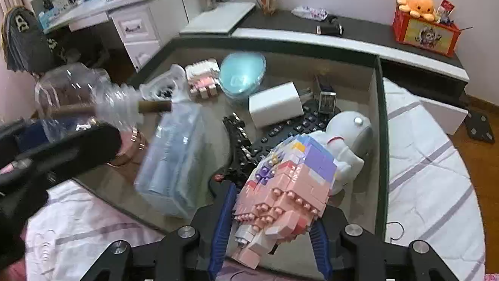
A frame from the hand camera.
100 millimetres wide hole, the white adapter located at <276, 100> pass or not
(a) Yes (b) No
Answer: (a)
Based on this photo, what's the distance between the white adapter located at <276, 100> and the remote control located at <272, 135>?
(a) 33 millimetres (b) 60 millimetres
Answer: (a)
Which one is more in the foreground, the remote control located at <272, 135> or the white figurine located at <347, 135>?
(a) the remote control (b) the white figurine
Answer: (b)
